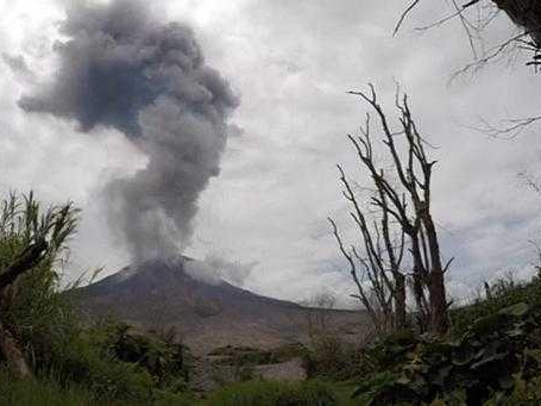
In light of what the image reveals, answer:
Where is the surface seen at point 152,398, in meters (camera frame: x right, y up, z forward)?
(-1.14, -1.89, 6.07)

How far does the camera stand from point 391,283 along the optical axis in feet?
54.1

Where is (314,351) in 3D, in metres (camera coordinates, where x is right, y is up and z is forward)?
(1.16, -3.95, 16.79)

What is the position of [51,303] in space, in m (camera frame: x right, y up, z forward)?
(-1.92, -0.88, 5.44)

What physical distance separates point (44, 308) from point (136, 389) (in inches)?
45.6

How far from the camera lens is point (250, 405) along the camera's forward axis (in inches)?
253

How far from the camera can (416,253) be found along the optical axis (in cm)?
1300

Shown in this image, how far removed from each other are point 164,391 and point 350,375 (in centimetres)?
769

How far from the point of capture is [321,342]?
16506mm

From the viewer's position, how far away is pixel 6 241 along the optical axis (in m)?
5.59

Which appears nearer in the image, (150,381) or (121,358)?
(150,381)

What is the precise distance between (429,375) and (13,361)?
285cm

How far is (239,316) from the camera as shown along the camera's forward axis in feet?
206

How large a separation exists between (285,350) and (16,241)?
68.1 ft

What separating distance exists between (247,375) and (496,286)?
467 inches

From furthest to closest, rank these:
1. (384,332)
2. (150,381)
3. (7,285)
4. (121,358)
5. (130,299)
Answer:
(130,299) > (384,332) > (121,358) > (150,381) > (7,285)

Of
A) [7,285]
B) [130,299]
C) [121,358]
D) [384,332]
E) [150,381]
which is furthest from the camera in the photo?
[130,299]

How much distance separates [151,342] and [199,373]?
5031 mm

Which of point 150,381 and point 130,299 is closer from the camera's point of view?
point 150,381

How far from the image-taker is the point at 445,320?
1150 centimetres

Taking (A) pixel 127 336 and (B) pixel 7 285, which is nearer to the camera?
(B) pixel 7 285

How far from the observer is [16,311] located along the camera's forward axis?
521cm

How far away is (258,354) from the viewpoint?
83.3ft
